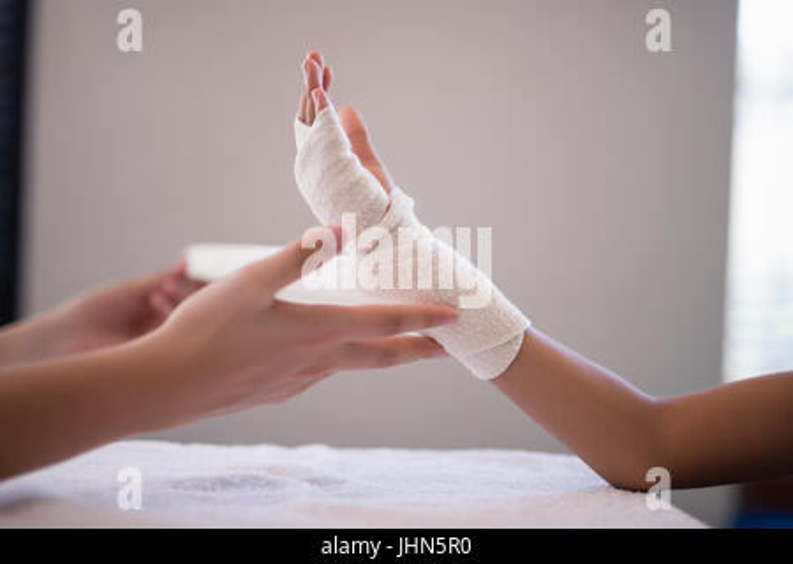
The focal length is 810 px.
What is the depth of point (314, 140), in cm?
43.8
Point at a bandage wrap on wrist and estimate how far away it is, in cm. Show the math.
Pixel: (397, 217)
Edge pixels: (295, 122), (510, 362)
Apparent span = √((510 - 295)² + (362 - 122)²) = 322 px
Physical span ≈ 17.0 cm
Distance = focal length × physical span / apparent span = 810 × 17.0 / 322 = 42.8 cm
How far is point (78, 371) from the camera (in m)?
0.32
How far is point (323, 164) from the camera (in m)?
0.43
